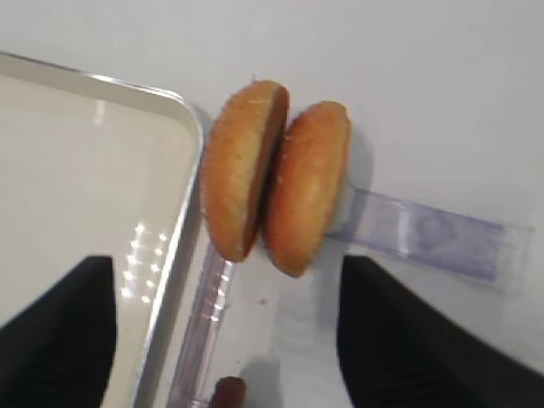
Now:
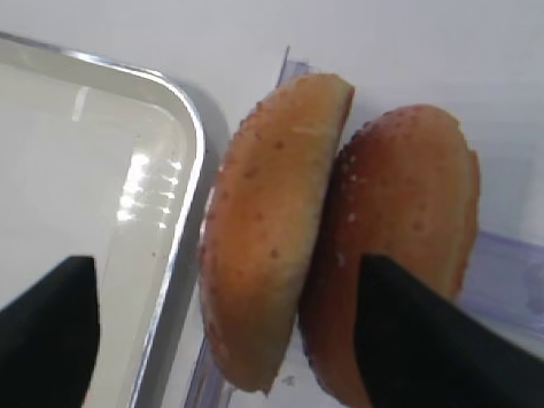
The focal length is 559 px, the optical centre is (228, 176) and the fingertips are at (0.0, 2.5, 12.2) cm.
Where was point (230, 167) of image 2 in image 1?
[217, 124]
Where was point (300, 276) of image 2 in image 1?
[252, 170]
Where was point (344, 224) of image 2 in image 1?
[281, 160]
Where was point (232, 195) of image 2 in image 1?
[218, 135]
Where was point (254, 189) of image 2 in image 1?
[229, 129]
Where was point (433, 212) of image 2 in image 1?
[324, 146]
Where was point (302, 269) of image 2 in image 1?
[252, 165]
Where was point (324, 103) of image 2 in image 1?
[264, 90]
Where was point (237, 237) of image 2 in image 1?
[219, 153]
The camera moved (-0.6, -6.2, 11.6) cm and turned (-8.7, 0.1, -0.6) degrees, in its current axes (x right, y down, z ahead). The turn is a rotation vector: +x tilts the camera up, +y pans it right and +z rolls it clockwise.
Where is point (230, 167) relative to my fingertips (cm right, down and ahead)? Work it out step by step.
Same point in image 1: (217, 124)
Lens distortion: small
Without the rotation = (217, 124) rotated by (8.7, -0.1, 0.6) degrees = (217, 36)
Disparity in y = 36 - 167 = -131 px
Pixels from centre = 36 - 176 = -140 px
Depth = (focal length · move down - pixels from centre · move ahead) / disparity = (559 · (-6.2) - (-140) · 11.6) / (-131) = (-3465.8 - (-1624)) / (-131) = -1841.8 / (-131) = 14.1 cm
Right of the camera = (x - centre x) · depth / focal length = (230 - 228) · 14.1 / 559 = 0.1 cm
Down from the camera = (y - centre y) · depth / focal length = (167 - 176) · 14.1 / 559 = -0.2 cm
Offset = (right, down, depth) - fingertips = (0.1, -0.2, 14.1) - (0.0, 2.5, 12.2) = (0.1, -2.7, 1.9) cm
Between the fingers? no
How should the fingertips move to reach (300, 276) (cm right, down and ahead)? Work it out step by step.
Same point in image 1: (252, 170)
Lens distortion: small
Without the rotation = (252, 170) rotated by (8.7, -0.1, 0.6) degrees = (252, 85)
Disparity in y = 85 - 276 = -191 px
Pixels from centre = 85 - 176 = -91 px
Depth = (focal length · move down - pixels from centre · move ahead) / disparity = (559 · (-6.2) - (-91) · 11.6) / (-191) = (-3465.8 - (-1055.6)) / (-191) = -2410.2 / (-191) = 12.6 cm
Right of the camera = (x - centre x) · depth / focal length = (300 - 228) · 12.6 / 559 = 1.6 cm
Down from the camera = (y - centre y) · depth / focal length = (276 - 176) · 12.6 / 559 = 2.3 cm
Offset = (right, down, depth) - fingertips = (1.6, 2.3, 12.6) - (0.0, 2.5, 12.2) = (1.6, -0.2, 0.4) cm
Between the fingers? yes
